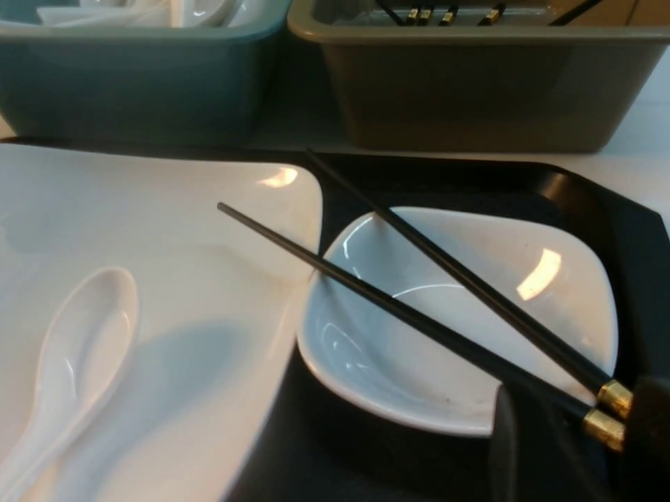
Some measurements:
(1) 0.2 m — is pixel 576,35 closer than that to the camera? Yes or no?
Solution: No
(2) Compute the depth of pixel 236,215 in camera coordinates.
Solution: I'd say 0.340 m.
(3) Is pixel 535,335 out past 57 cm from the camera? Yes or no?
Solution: No
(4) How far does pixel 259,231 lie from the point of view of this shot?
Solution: Approximately 0.329 m.
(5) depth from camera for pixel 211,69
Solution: 0.367 m, roughly.
